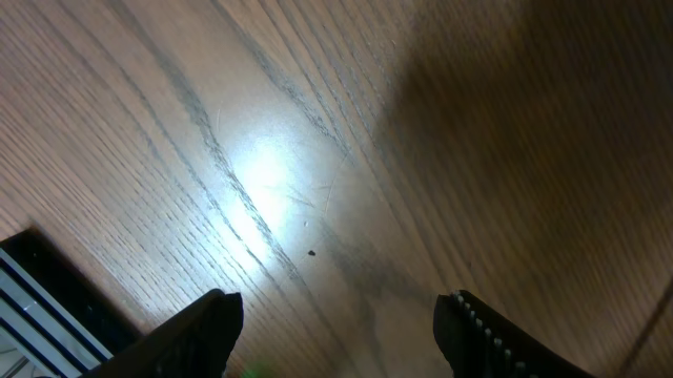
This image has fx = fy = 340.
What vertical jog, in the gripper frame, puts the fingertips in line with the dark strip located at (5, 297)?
Down by 3.7 in.

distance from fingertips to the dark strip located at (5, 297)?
Roughly 10.3 in.

